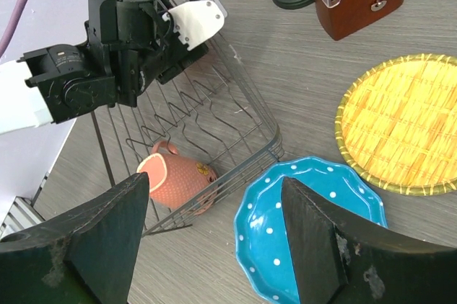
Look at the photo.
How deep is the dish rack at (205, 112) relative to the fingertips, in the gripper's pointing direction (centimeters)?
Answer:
32.2 centimeters.
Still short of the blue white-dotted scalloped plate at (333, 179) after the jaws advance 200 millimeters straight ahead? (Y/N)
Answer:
N.
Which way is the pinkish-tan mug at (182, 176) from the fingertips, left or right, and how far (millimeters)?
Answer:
46 millimeters left.
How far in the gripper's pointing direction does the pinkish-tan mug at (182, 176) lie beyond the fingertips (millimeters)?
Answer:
149 millimeters.
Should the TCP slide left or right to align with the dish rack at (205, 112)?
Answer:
Left.
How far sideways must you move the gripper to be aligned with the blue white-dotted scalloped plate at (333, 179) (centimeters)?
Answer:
15.1 centimeters right.
